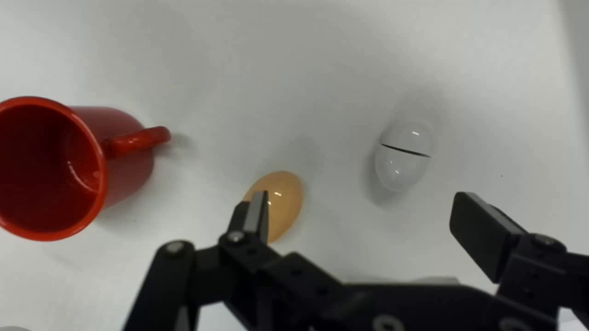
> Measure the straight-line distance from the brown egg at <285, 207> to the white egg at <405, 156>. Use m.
0.097 m
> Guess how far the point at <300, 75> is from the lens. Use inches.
10.8 in
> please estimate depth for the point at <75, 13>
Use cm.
27.5 cm
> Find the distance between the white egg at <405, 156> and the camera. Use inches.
9.8 in
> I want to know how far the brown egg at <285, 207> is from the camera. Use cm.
25.8 cm
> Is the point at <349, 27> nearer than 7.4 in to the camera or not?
no
